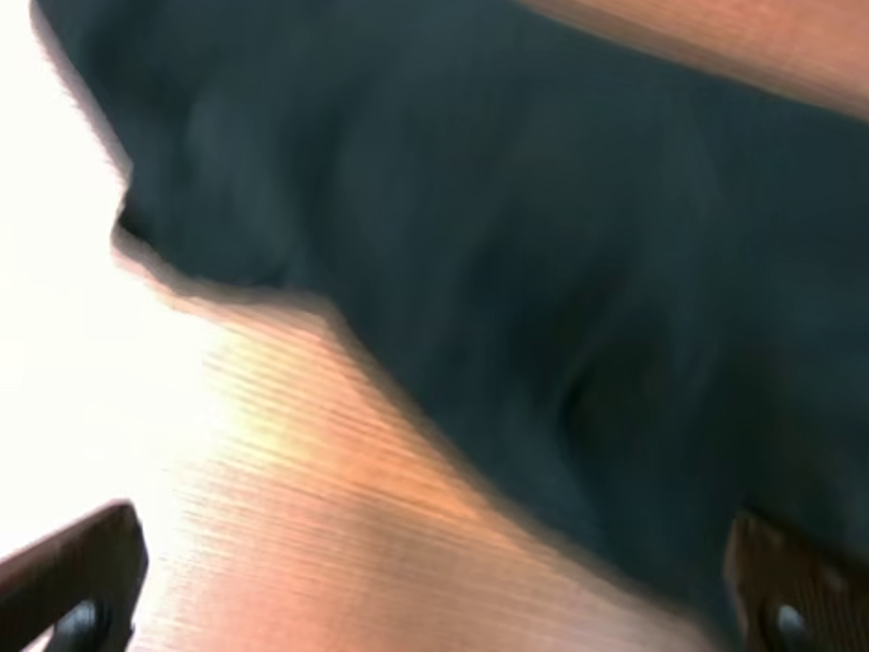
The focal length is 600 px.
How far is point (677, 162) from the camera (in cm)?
17.8
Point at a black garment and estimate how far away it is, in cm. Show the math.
Pixel: (680, 282)
Edges: (482, 469), (622, 49)
Size in pixels = sqrt((622 - 482)**2 + (469 - 49)**2) = 443 px
Physical size ~ 13.1 cm
Depth = focal length * physical size / size in pixels = 600 * 13.1 / 443 = 17.7 cm
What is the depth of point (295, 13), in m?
0.165
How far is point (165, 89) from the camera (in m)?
0.164
